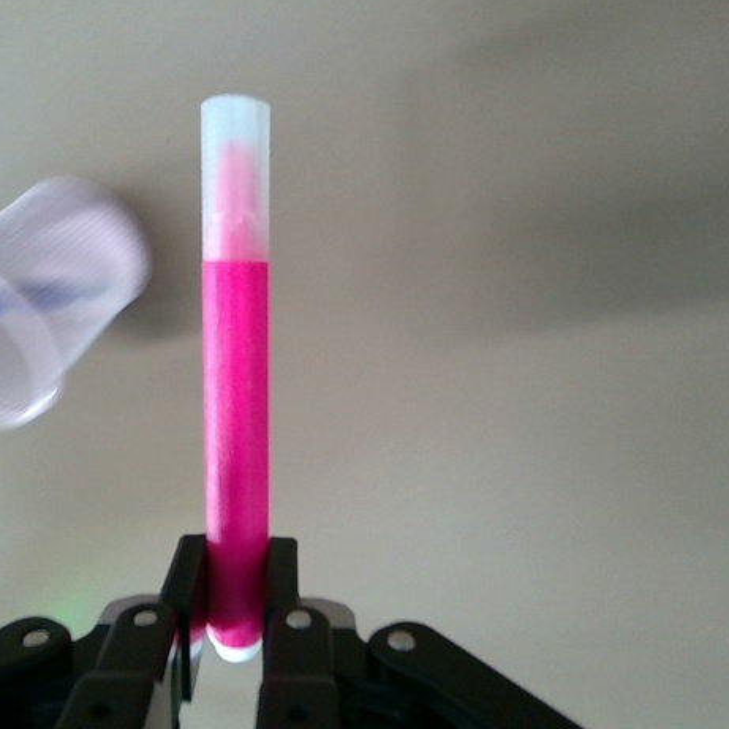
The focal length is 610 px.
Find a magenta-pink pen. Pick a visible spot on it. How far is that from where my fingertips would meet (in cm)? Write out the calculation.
Where the fingertips would meet: pixel (241, 574), depth ≈ 16.4 cm
Magenta-pink pen: pixel (234, 120), depth ≈ 13.7 cm
Ahead = object depth - fingertip depth = 13.7 - 16.4 = -2.7 cm
Right of the fingertips ≈ 0.0 cm
Down from the fingertips ≈ -11.1 cm
Total distance = √(ahead² + right² + down²) = √((-2.7)² + 0.0² + (-11.1)²) = 11.4 cm
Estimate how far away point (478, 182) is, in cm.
26.5
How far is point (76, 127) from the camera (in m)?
0.300
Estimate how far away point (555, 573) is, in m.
0.396
